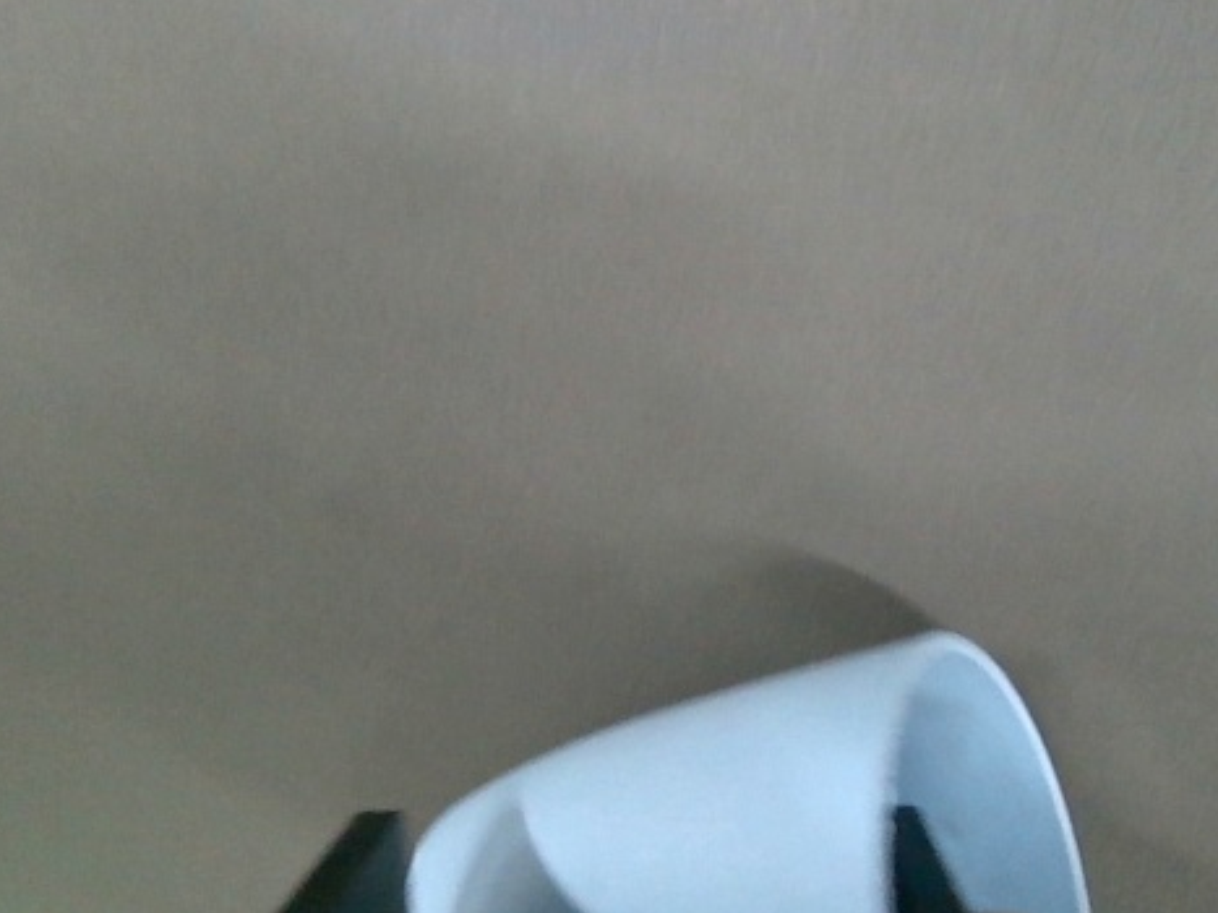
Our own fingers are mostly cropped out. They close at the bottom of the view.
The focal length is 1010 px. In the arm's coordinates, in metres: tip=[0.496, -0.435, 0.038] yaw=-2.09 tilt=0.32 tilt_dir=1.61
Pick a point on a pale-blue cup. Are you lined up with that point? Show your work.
Pale-blue cup: at (723, 893)
Spot straight below the gripper: (641, 891)
Error right in the image ≈ 0.021 m
Error up in the image ≈ 0.020 m
Image right, in the arm's axes = (cos(yaw), sin(yaw)) = (cos(-2.09), sin(-2.09)) = (-0.496, -0.868)
Image up, in the arm's axes = (-sin(yaw), cos(yaw)) = (0.868, -0.496)
Move = error right * image right + error up * image up = 0.021 * (-0.496, -0.868) + 0.020 * (0.868, -0.496) = (0.007, -0.028) m
Target = tip + move = (0.496, -0.435) + (0.007, -0.028) = (0.503, -0.463) m
Distance to move = sqrt(0.007^2 + (-0.028)^2) = 0.029 m
Lined up (within 0.02 m)? 0.029 >= 0.02, so no
